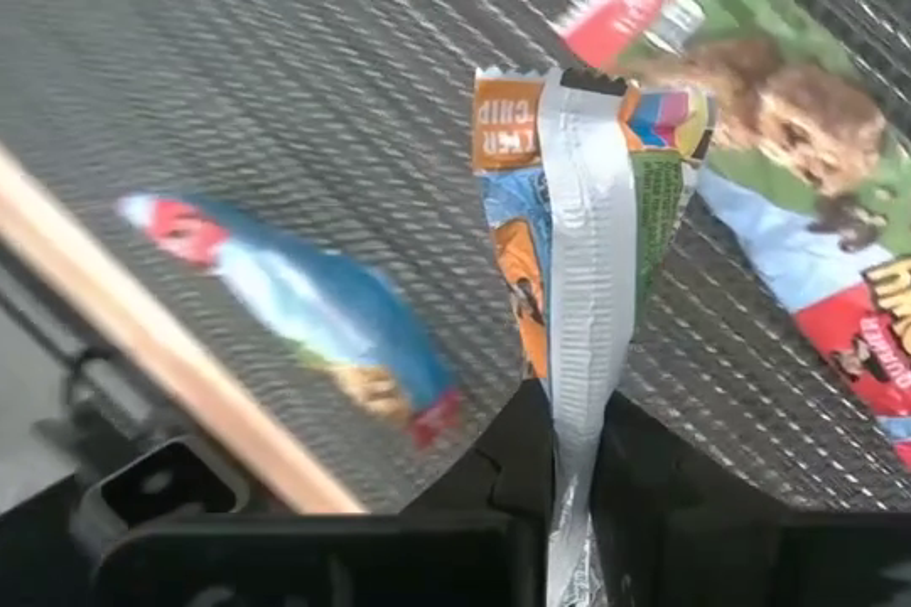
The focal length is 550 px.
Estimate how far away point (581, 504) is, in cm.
9.0
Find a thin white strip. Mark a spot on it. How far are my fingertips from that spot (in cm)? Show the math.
Where the fingertips would meet: pixel (563, 400), depth ≈ 10.9 cm
Thin white strip: pixel (582, 140), depth ≈ 8.5 cm
Forward = object depth − fingertip depth = 8.5 − 10.9 = -2.4 cm
Right of the fingertips ≈ 0.1 cm
Down from the fingertips ≈ -4.4 cm
Straight-line distance = √(forward² + right² + down²) = √((-2.4)² + 0.1² + (-4.4)²) = 5.0 cm
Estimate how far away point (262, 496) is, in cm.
23.6
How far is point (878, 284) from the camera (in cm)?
11.8
